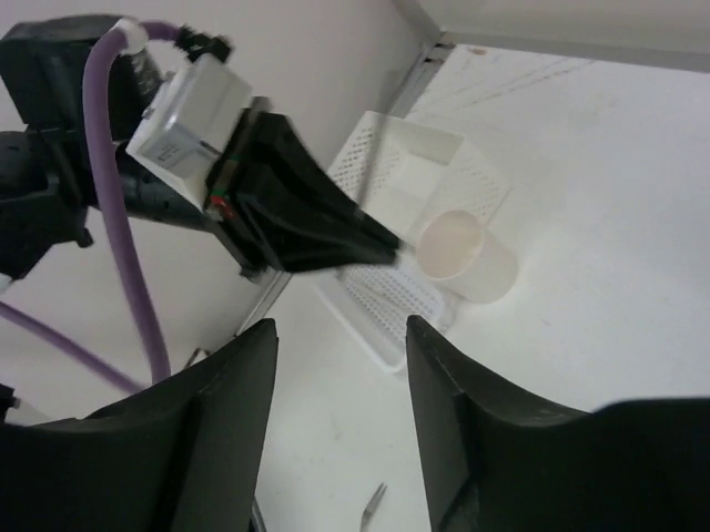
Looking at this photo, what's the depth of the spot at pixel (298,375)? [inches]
Estimated at 24.8 inches.
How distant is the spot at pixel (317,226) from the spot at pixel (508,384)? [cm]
About 20.1 centimeters apart.
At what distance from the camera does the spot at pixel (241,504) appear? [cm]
I'd estimate 10.0 centimeters.
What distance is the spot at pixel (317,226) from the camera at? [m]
Estimated at 0.275 meters.
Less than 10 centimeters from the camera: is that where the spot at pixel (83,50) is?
No.
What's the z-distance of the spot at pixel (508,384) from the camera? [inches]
The camera is 3.5 inches from the spot at pixel (508,384).
